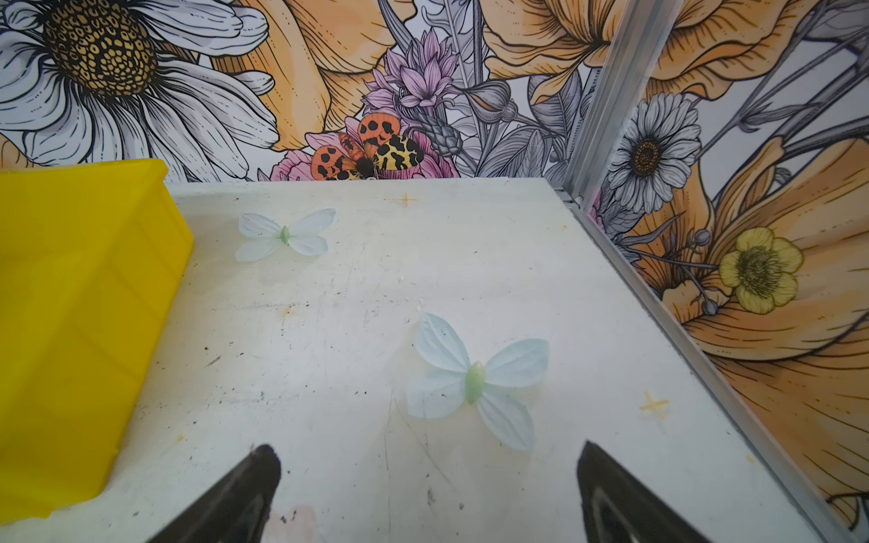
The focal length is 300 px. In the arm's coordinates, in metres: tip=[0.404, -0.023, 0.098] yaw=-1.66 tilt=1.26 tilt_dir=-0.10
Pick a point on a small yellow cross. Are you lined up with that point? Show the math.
Small yellow cross: pixel (653, 406)
Where the gripper would land if lowered straight down: (419, 522)
Error right in the picture ≈ 0.158 m
Error up in the picture ≈ 0.059 m
Picture right, in the arm's axes = (cos(yaw), sin(yaw)) = (cos(-1.66), sin(-1.66)) = (-0.089, -0.996)
Picture up, in the arm's axes = (-sin(yaw), cos(yaw)) = (0.996, -0.089)
Move = error right × picture right + error up × picture up = 0.158 × (-0.089, -0.996) + 0.059 × (0.996, -0.089) = (0.045, -0.163) m
Goal = tip + move = (0.404, -0.023) + (0.045, -0.163) = (0.449, -0.186) m
Distance to move = √(0.045² + (-0.163)²) = 0.169 m
Lined up (within 0.02 m)? 0.169 ≥ 0.02, so no
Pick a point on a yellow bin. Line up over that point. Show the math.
Yellow bin: pixel (86, 378)
Where the gripper would land if lowered straight down: (419, 522)
Error right in the picture ≈ -0.175 m
Error up in the picture ≈ 0.051 m
Picture right, in the arm's axes = (cos(yaw), sin(yaw)) = (cos(-1.66), sin(-1.66)) = (-0.089, -0.996)
Picture up, in the arm's axes = (-sin(yaw), cos(yaw)) = (0.996, -0.089)
Move = error right × picture right + error up × picture up = -0.175 × (-0.089, -0.996) + 0.051 × (0.996, -0.089) = (0.066, 0.170) m
Goal = tip + move = (0.404, -0.023) + (0.066, 0.170) = (0.470, 0.147) m
Distance to move = √(0.066² + 0.170²) = 0.182 m
Lined up before the move (within 0.02 m)? 0.182 ≥ 0.02, so no
